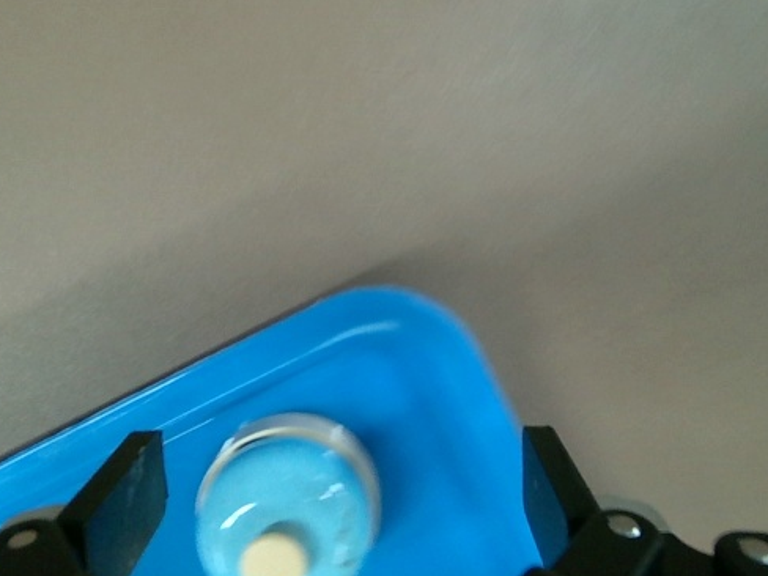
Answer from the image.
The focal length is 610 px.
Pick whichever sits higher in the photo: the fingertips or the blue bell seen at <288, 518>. the fingertips
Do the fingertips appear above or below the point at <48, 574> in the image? above
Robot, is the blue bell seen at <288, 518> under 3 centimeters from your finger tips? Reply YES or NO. NO
